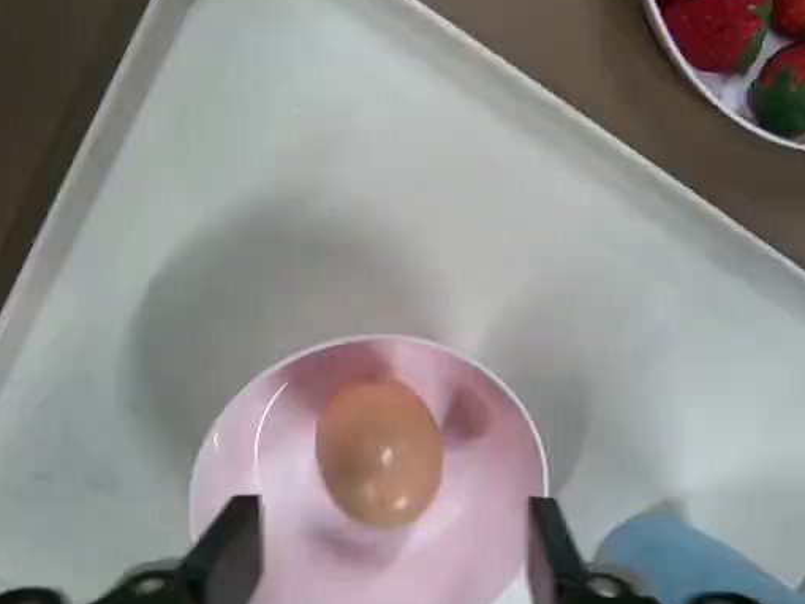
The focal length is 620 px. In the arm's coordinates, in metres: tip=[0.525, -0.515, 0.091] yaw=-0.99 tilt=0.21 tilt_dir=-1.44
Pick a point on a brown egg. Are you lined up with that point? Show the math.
Brown egg: pixel (380, 449)
Where the gripper would land: (380, 459)
Offset right in the picture: about 0.000 m
Offset up in the picture: about 0.002 m
Picture right, in the arm's axes = (cos(yaw), sin(yaw)) = (cos(-0.99), sin(-0.99)) = (0.549, -0.836)
Picture up, in the arm's axes = (-sin(yaw), cos(yaw)) = (0.836, 0.549)
Move = offset right * picture right + offset up * picture up = 0.000 * (0.549, -0.836) + 0.002 * (0.836, 0.549) = (0.002, 0.001) m
New position = tip + move = (0.525, -0.515) + (0.002, 0.001) = (0.527, -0.514) m
Length of the move = sqrt(0.002^2 + 0.001^2) = 0.002 m
Lined up (within 0.02 m)? 0.002 < 0.02, so yes
